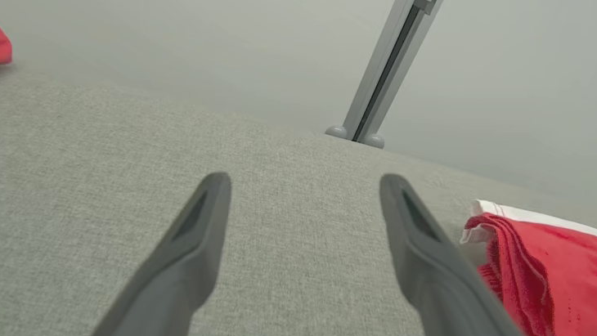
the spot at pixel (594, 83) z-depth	69 centimetres
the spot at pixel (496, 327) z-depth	6 centimetres
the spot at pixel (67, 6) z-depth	60 centimetres
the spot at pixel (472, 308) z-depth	7 centimetres
